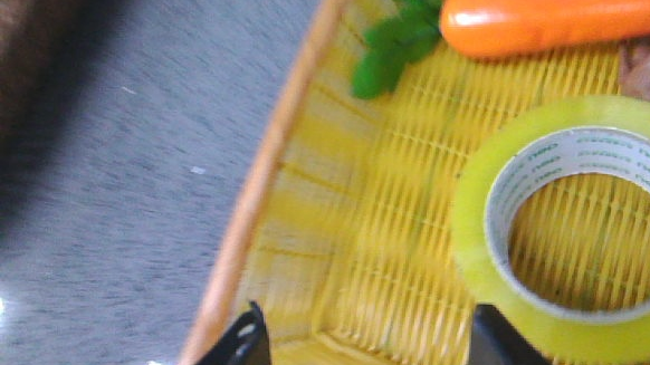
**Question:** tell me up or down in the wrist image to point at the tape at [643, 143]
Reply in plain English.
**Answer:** It has to go up to point at the tape.

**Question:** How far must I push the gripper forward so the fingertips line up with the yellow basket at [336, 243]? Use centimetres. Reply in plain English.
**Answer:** 16.6 centimetres in the pointing direction.

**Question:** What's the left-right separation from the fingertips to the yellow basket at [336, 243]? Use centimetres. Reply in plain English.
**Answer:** Probably 1.2 centimetres left.

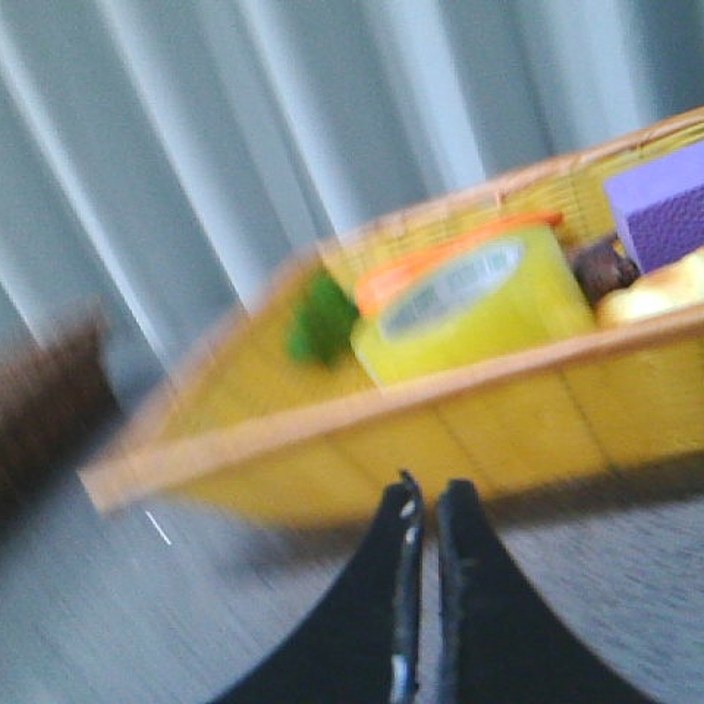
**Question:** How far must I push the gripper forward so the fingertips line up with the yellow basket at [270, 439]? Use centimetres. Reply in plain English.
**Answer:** 13.8 centimetres in the pointing direction.

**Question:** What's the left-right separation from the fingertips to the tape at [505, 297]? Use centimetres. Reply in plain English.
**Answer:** Probably 3.9 centimetres right.

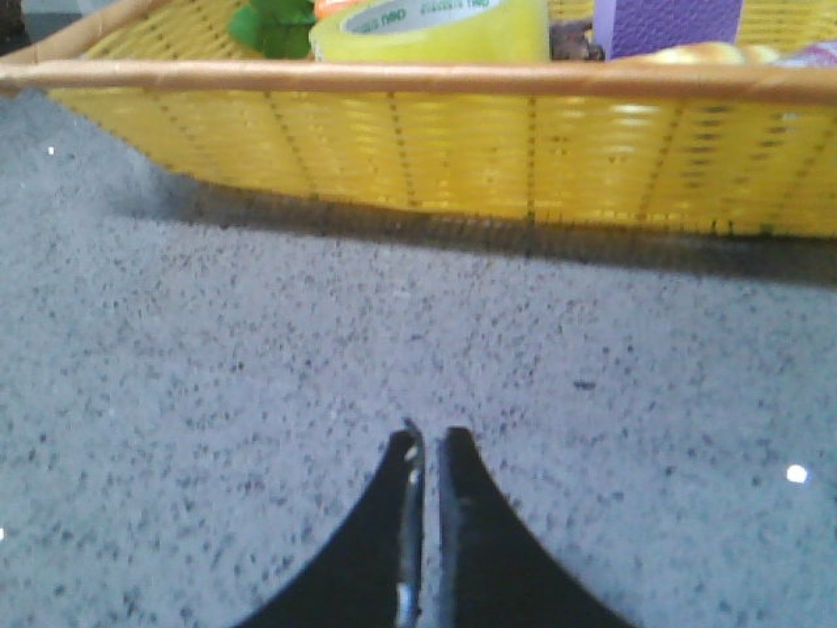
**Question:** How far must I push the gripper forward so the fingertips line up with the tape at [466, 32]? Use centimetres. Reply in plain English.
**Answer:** 19.1 centimetres in the pointing direction.

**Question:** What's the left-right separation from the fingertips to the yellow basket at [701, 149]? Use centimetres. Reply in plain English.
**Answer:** Probably 8.8 centimetres right.

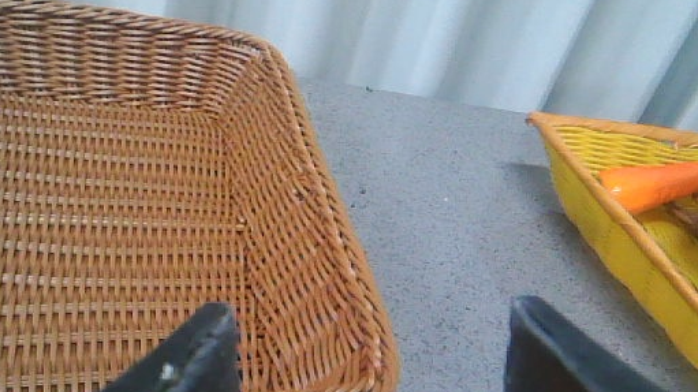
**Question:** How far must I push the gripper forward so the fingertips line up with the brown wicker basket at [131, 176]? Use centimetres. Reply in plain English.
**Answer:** 28.9 centimetres in the pointing direction.

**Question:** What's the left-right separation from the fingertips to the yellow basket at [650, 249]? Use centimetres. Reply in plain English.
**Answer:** Probably 17.9 centimetres right.

